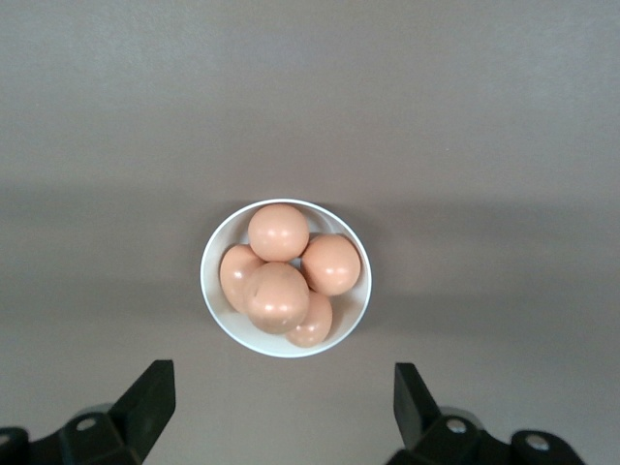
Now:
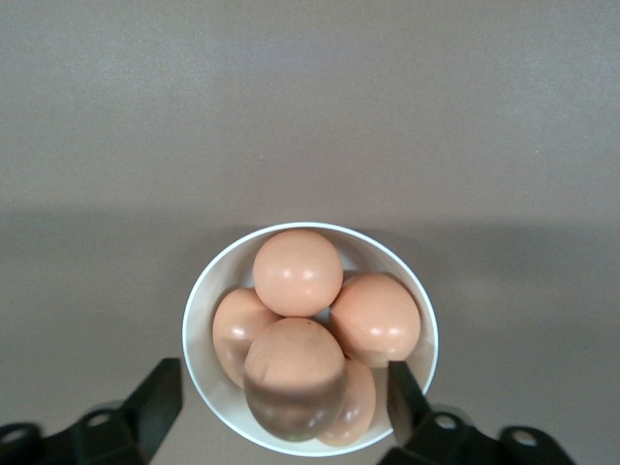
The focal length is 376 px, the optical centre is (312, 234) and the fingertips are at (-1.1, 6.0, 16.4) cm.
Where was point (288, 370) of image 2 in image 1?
[270, 290]
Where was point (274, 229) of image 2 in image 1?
[262, 203]
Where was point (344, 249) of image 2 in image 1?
[311, 218]
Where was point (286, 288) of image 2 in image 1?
[270, 242]
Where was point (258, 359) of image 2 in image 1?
[251, 287]
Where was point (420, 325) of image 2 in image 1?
[360, 267]
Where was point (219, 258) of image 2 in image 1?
[224, 224]
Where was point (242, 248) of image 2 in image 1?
[239, 217]
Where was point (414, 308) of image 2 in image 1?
[356, 256]
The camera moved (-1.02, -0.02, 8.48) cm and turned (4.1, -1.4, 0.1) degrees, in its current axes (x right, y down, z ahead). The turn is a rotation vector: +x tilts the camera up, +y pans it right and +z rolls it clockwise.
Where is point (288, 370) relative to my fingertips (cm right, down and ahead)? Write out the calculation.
In image 1: (270, 290)
Lens distortion: small
With the camera's turn undone = (270, 290) rotated by (-4.1, 1.4, -0.1) degrees = (279, 318)
Shift in y = 318 - 370 = -52 px
Pixels from centre = 318 - 234 = 84 px
Depth = (focal length · move down - pixels from centre · move ahead) / shift = (376 · (-0.02) - 84 · 8.48) / (-52) = (-7.52 - 712.32) / (-52) = -719.84 / (-52) = 13.8 cm
Right of the camera = (x - centre x) · depth / focal length = (288 - 312) · 13.8 / 376 = -0.9 cm
Down from the camera = (y - centre y) · depth / focal length = (370 - 234) · 13.8 / 376 = 5.0 cm
From the fingertips = (right, down, depth) - fingertips = (-0.9, 5.0, 13.8) - (-1.1, 6.0, 16.4) = (0.2, -1.0, -2.6) cm
Would closing now pinch that exact spot? maybe
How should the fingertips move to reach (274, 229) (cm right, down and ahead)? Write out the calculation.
In image 1: (262, 203)
Lens distortion: small
With the camera's turn undone = (262, 203) rotated by (-4.1, 1.4, -0.1) degrees = (271, 230)
Shift in x = 271 - 274 = -3 px, too small to triangulate
Depth by eye ≈ 17.7 cm
Right of the camera = (x - centre x) · depth / focal length = (274 - 312) · 17.7 / 376 = -1.8 cm
Down from the camera = (y - centre y) · depth / focal length = (229 - 234) · 17.7 / 376 = -0.2 cm
From the fingertips = (right, down, depth) - fingertips = (-1.8, -0.2, 17.7) - (-1.1, 6.0, 16.4) = (-0.7, -6.2, 1.3) cm
Would closing now pinch that exact spot? no
